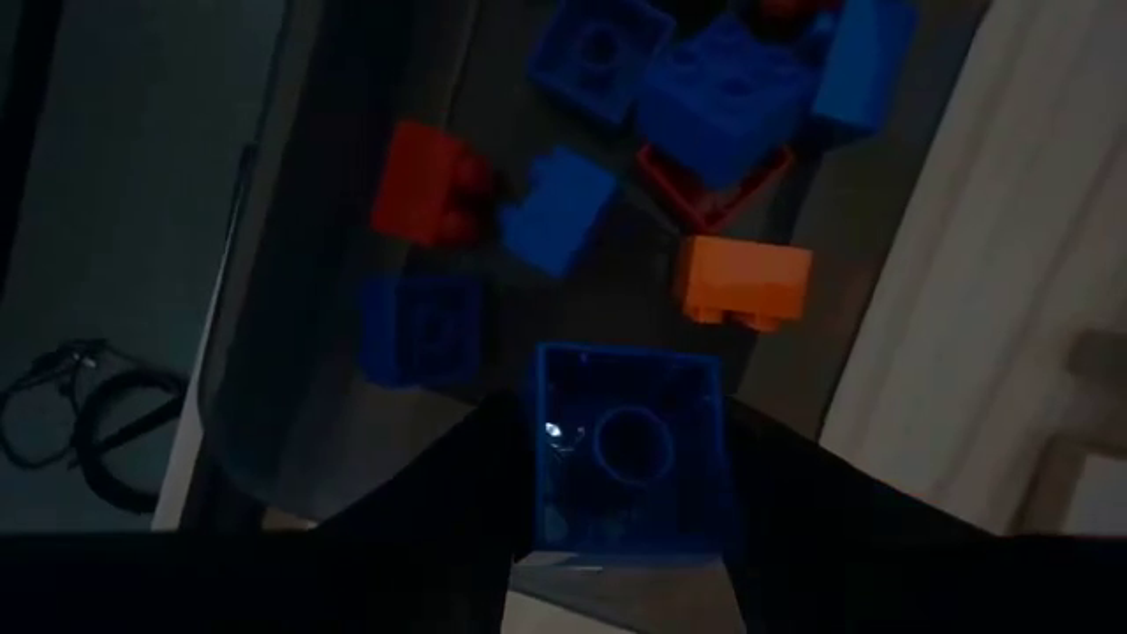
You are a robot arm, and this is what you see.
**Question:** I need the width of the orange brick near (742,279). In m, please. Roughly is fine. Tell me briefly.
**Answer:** The physical width of the orange brick near (742,279) comes out to 0.02 m.

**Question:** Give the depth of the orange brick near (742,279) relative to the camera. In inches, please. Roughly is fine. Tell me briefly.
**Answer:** In camera coordinates, the orange brick near (742,279) has a depth of 6 in.

